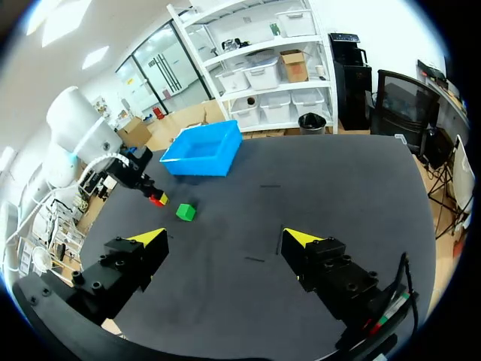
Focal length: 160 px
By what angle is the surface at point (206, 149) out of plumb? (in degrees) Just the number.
87
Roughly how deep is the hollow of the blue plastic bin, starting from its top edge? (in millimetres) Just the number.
69
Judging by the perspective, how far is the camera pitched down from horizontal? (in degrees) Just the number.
45
